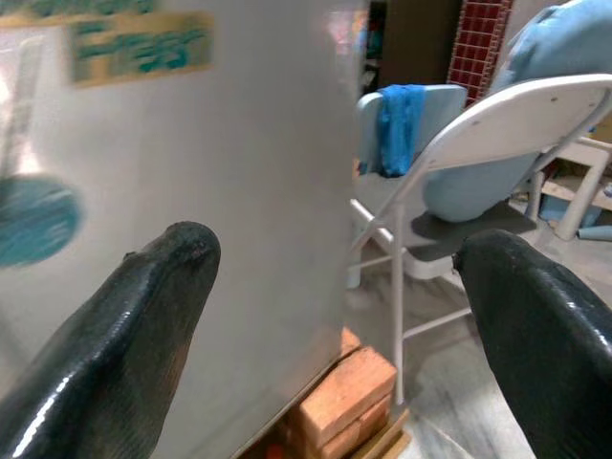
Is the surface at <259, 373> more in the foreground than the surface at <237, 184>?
No
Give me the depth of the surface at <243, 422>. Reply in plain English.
The surface at <243, 422> sits 58.2 cm from the camera.
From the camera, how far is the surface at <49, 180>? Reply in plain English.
The distance between the lens and the surface at <49, 180> is 27.1 cm.
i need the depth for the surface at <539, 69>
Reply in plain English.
The picture puts the surface at <539, 69> at a depth of 62.8 cm.
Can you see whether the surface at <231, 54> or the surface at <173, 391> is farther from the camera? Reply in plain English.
For the surface at <231, 54> versus the surface at <173, 391>, the deeper object is the surface at <231, 54>.
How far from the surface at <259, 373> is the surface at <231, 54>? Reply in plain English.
The distance of the surface at <231, 54> from the surface at <259, 373> is about 43.2 cm.
